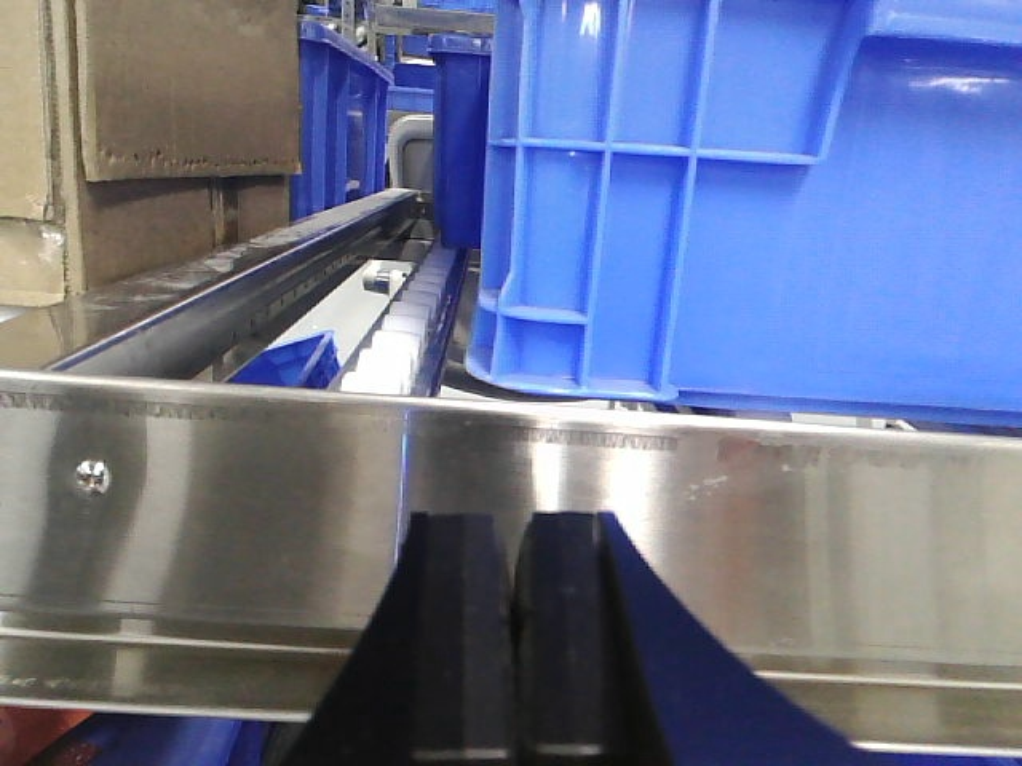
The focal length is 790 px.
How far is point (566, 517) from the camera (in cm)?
11.4
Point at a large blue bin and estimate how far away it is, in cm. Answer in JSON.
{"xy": [459, 99], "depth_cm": 66.7}
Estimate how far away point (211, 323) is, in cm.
33.5
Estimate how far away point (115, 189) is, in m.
0.37
